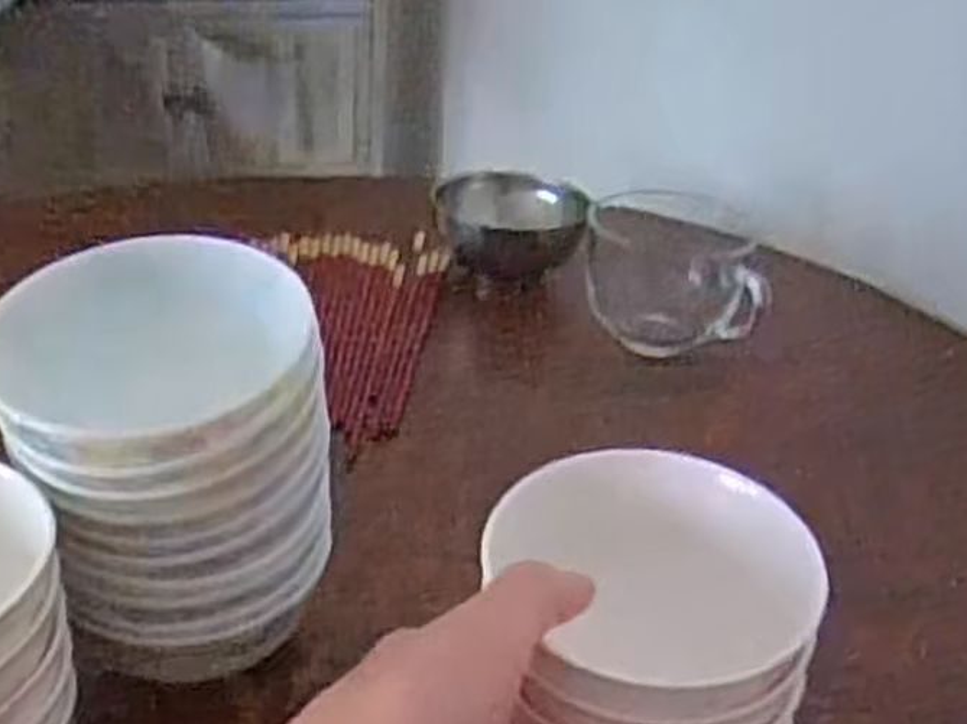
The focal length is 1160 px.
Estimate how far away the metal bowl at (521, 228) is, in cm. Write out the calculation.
Endpoints: (433, 204), (590, 204)
True size ≈ 11.1 cm
Size in the image = 590 − 433 = 157 px
Depth = focal length × true size ÷ size in the image = 1160 × 11.1 ÷ 157 = 82.0 cm
